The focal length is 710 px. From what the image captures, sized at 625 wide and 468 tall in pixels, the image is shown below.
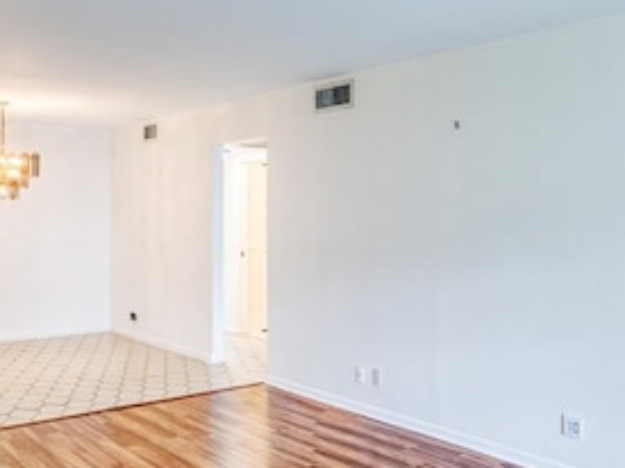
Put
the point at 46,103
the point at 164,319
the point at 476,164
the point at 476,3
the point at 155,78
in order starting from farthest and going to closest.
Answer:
1. the point at 164,319
2. the point at 46,103
3. the point at 155,78
4. the point at 476,164
5. the point at 476,3

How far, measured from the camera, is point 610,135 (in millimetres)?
3768

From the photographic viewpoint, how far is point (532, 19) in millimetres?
3815

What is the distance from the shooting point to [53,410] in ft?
17.9

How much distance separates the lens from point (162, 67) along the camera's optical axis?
16.3 ft

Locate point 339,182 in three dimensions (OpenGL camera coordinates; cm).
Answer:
(21, 40, -542)

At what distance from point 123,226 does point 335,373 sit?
4049 mm

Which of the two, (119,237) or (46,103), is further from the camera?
(119,237)

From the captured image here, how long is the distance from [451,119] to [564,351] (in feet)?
5.31

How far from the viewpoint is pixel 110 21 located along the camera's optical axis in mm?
3809

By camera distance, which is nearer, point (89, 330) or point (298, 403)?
point (298, 403)

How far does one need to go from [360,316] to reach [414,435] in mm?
950

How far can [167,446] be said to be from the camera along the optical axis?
181 inches

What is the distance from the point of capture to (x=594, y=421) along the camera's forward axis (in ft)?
12.7

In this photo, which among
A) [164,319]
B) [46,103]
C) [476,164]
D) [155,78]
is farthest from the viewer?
[164,319]

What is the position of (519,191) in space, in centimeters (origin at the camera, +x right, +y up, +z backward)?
(124, 25, -420)

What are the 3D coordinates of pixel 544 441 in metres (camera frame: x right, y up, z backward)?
(1.34, -1.20, -4.11)

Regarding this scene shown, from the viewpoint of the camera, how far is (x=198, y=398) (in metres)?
5.79

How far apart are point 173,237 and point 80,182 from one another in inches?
72.2

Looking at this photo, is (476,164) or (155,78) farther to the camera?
(155,78)

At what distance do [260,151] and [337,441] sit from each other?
15.5 feet

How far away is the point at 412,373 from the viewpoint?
4.89m

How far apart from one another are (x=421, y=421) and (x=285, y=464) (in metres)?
1.06
